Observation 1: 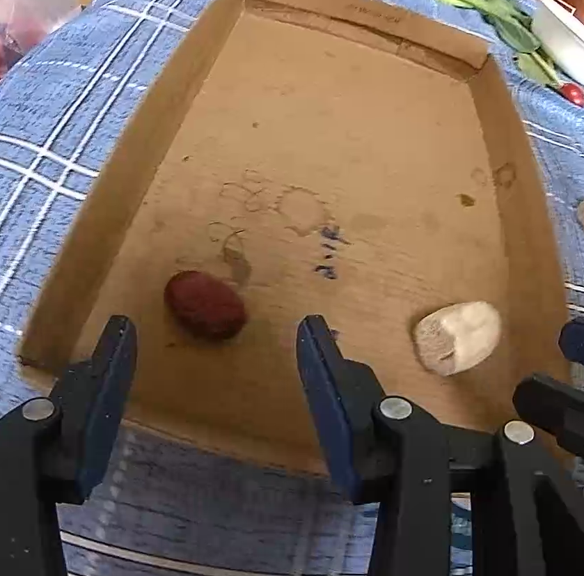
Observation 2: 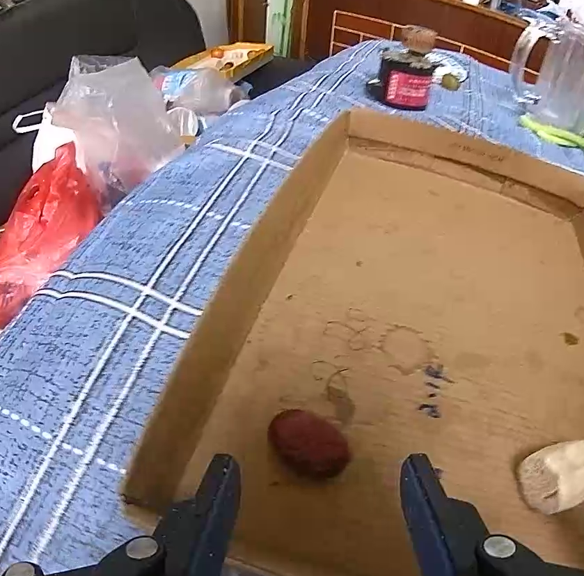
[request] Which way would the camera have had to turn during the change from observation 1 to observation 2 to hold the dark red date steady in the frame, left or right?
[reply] Right.
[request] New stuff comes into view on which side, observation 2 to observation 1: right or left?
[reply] Right.
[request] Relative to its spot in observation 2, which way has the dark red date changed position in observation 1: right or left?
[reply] Left.
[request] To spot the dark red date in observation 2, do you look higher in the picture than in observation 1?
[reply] No.
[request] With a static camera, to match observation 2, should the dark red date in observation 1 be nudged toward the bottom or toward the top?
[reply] Toward the bottom.
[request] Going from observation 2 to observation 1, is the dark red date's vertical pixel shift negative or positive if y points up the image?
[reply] Positive.
